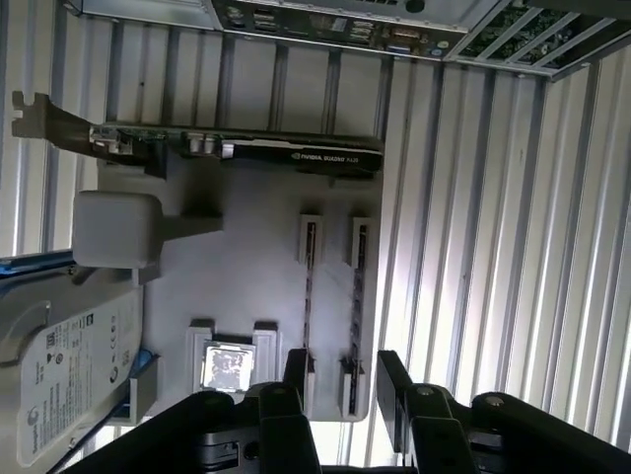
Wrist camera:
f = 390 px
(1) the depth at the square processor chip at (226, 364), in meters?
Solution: 0.28m, roughly.
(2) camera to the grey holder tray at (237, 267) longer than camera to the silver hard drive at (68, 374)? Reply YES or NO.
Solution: YES.
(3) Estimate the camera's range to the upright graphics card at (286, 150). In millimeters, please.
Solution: Somewhere near 209mm.
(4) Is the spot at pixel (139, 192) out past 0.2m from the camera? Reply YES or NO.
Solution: YES.
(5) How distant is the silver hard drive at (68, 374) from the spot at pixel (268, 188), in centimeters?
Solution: I'd say 16cm.
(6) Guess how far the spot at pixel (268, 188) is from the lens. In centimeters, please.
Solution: Its depth is about 28cm.
